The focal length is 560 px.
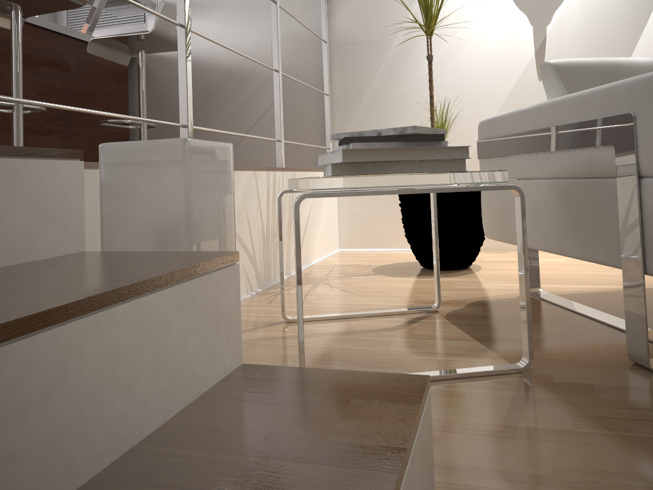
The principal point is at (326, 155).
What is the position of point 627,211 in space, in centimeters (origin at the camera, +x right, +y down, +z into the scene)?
(60, 11, 112)

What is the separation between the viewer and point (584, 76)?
165cm

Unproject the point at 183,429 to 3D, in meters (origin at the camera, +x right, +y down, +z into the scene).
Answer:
(-0.14, 0.27, 0.56)

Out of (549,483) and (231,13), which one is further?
(231,13)

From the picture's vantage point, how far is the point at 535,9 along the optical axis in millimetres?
2834

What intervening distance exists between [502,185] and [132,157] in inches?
28.1

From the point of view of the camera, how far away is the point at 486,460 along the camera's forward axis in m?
0.77

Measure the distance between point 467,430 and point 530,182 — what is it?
81cm

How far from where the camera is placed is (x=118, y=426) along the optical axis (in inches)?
19.9

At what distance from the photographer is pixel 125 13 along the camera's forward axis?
350cm

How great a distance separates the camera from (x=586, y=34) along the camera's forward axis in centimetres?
276

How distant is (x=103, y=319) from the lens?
49cm

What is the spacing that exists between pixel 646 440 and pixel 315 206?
1.99 metres

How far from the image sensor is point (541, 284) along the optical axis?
6.43ft

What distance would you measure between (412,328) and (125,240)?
0.78 metres

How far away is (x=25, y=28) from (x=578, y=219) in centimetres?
257

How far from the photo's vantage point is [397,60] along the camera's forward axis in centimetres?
303

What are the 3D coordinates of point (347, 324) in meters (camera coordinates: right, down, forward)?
(0.06, 0.46, 1.52)

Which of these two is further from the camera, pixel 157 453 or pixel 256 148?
pixel 256 148

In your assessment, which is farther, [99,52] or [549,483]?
[99,52]

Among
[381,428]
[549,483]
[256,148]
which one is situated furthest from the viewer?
[256,148]

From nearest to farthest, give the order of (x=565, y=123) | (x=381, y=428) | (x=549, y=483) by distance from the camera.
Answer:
1. (x=381, y=428)
2. (x=549, y=483)
3. (x=565, y=123)

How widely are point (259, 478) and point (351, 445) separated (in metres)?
0.09
